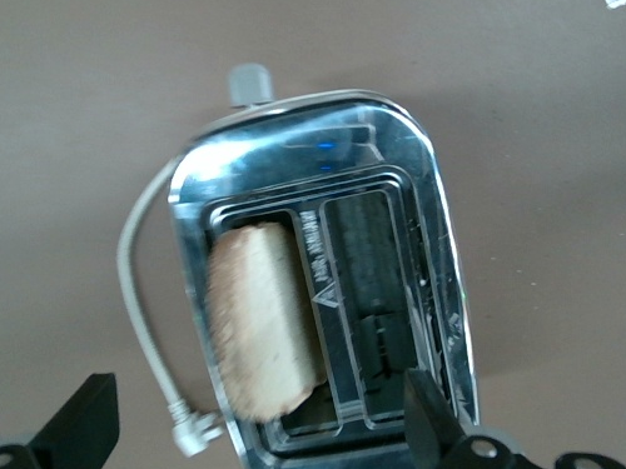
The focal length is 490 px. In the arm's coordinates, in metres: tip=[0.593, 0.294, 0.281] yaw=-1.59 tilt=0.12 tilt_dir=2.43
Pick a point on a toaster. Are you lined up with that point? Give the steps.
Toaster: at (389, 161)
Where the gripper would land: (292, 271)
Error right in the image ≈ 0.054 m
Error up in the image ≈ 0.063 m
Image right, in the arm's axes = (cos(yaw), sin(yaw)) = (cos(-1.59), sin(-1.59)) = (-0.019, -1.000)
Image up, in the arm's axes = (-sin(yaw), cos(yaw)) = (1.000, -0.019)
Move = error right · image right + error up · image up = 0.054 · (-0.019, -1.000) + 0.063 · (1.000, -0.019) = (0.062, -0.055) m
Target = tip + move = (0.593, 0.294) + (0.062, -0.055) = (0.655, 0.239) m
Length of the move = √(0.062² + (-0.055)²) = 0.083 m
Lined up (within 0.02 m)? 0.083 ≥ 0.02, so no
